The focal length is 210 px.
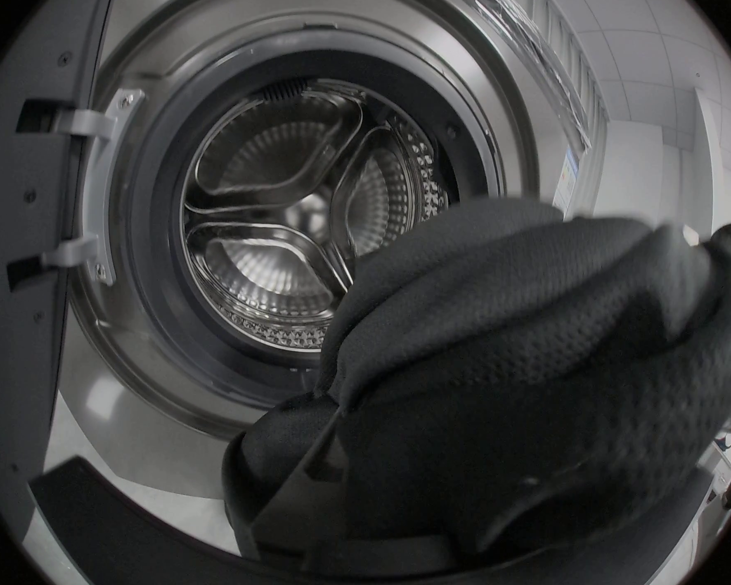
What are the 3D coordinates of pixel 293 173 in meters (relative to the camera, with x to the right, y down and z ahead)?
(-0.133, -0.218, 0.350)

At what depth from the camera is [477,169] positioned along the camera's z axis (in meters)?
0.166

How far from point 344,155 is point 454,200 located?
10.08 inches

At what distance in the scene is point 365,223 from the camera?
464 mm

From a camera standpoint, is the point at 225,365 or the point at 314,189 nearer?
the point at 225,365

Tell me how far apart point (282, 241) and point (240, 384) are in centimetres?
30.1

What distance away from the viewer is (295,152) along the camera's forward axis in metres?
0.345

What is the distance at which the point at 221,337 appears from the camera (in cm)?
19.0

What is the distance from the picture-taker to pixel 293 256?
16.68 inches

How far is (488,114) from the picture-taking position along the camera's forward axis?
14.5 centimetres

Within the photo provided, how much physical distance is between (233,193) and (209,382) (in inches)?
13.15

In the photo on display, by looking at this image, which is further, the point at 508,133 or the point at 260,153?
the point at 260,153

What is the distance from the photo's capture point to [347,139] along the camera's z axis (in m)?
0.362

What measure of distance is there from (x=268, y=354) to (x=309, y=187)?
0.970 ft

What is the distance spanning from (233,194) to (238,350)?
294 millimetres

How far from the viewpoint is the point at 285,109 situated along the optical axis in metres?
0.312

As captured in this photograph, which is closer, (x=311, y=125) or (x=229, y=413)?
(x=229, y=413)

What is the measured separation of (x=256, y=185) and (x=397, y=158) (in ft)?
0.979

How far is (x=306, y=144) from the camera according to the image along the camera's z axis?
34.7 cm

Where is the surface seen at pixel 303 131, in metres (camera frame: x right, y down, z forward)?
(-0.118, -0.306, 0.340)

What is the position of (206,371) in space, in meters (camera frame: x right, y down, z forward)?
(-0.131, 0.066, 0.147)
